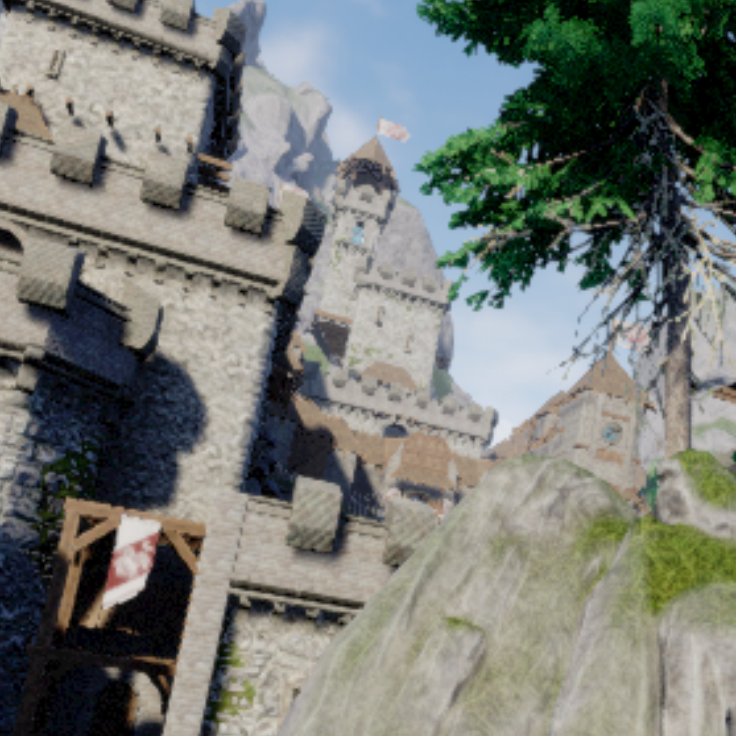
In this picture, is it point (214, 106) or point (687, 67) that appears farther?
point (214, 106)

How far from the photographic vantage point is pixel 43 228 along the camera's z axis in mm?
33787

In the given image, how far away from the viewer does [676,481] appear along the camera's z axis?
19.5 feet

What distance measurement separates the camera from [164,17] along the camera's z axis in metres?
50.4

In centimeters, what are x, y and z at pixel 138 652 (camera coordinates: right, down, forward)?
(-798, 1018, 2988)

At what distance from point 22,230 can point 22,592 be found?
1326 cm

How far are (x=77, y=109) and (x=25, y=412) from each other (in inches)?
994

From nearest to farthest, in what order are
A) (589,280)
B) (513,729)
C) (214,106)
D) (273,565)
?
1. (513,729)
2. (589,280)
3. (273,565)
4. (214,106)

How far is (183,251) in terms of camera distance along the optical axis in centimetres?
3431

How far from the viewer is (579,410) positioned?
245 feet

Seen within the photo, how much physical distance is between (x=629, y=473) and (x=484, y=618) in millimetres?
70840

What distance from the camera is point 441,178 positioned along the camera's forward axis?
10.4 m

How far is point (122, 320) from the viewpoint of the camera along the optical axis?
30.7 meters

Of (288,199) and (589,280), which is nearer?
(589,280)

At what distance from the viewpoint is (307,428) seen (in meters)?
71.5

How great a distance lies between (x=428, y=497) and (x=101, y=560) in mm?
46828

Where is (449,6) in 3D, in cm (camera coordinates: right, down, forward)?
(100, -380, 1017)

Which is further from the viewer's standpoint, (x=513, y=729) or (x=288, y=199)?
(x=288, y=199)

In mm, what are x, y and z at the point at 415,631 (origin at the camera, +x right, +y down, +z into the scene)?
(346, 1913, 5871)

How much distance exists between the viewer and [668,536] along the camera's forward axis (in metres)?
5.29

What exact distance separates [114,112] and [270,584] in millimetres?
32033

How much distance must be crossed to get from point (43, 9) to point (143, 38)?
4698 millimetres

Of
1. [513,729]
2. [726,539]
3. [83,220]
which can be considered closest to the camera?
[513,729]
